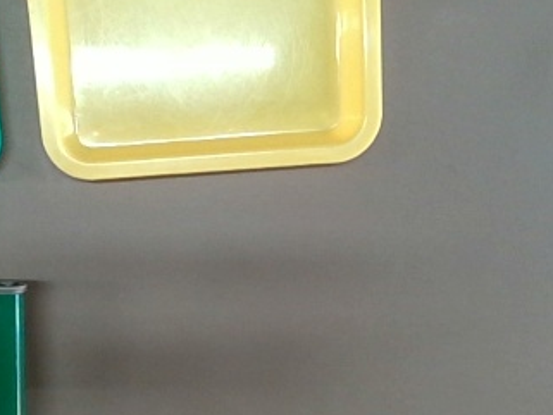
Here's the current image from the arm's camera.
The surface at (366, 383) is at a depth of 23.3 inches.
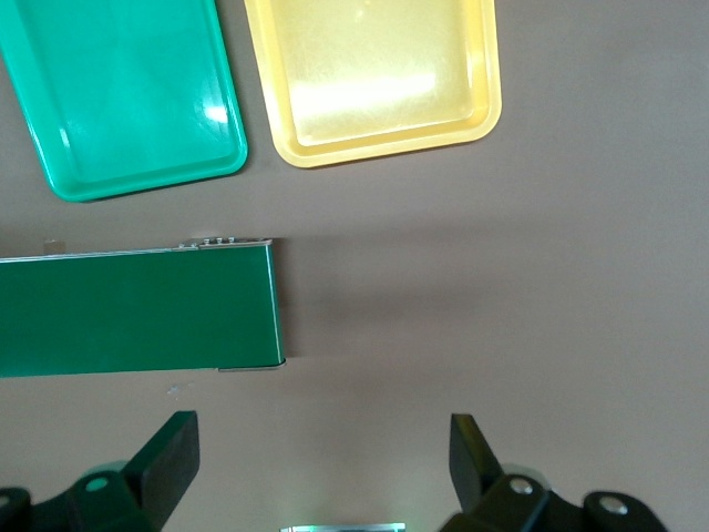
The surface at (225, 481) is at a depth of 25.8 inches.
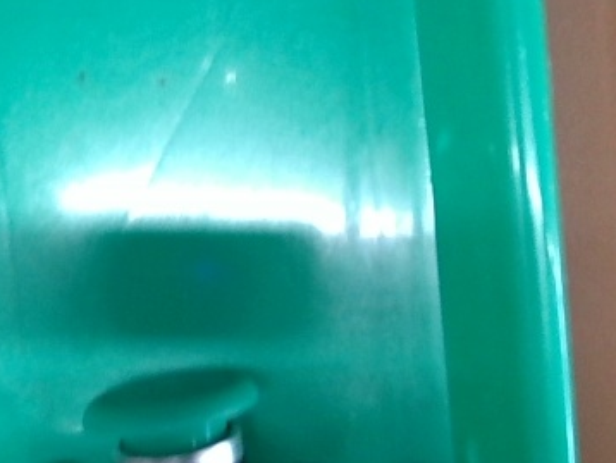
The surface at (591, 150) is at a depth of 6.9 inches.
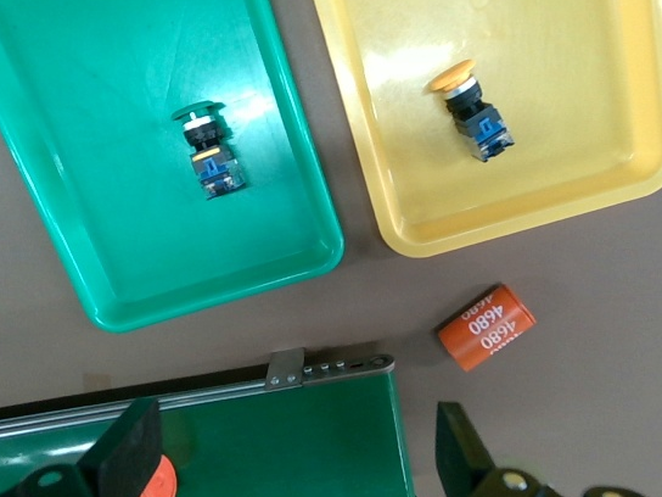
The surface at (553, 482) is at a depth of 20.3 inches.
